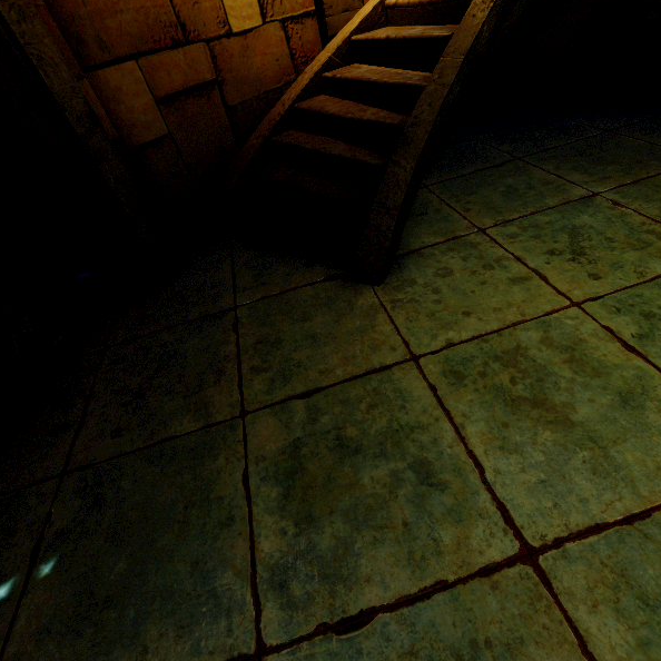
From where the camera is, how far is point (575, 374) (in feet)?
6.41

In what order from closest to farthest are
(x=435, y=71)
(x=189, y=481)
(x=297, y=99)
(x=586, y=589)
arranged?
(x=586, y=589)
(x=189, y=481)
(x=435, y=71)
(x=297, y=99)

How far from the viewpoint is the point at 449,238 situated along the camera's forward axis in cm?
312

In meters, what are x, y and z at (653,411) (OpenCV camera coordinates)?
(1.57, 0.39, 1.73)

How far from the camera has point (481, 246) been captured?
295 centimetres

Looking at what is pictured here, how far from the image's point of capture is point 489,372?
6.81 feet

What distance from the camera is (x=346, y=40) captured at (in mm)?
3947

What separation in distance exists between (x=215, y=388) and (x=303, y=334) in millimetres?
711

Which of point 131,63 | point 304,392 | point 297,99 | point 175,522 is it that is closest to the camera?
point 175,522

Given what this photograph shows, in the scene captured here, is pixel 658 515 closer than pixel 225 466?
Yes

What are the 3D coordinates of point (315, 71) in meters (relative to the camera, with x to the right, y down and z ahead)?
(-0.17, -2.95, 4.00)

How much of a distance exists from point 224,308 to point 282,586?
2094 millimetres

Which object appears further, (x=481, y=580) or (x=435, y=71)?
(x=435, y=71)

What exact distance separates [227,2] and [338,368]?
399 cm

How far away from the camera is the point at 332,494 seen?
176cm

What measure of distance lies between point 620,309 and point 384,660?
226 cm

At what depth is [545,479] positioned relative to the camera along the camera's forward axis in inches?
63.7

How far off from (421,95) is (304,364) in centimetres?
218

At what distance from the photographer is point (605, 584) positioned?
52.4 inches

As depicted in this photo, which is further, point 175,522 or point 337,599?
point 175,522

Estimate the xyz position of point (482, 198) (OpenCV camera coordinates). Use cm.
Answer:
(151, -131, 350)

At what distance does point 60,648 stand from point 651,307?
3.50 metres

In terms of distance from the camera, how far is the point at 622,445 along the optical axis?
5.42ft
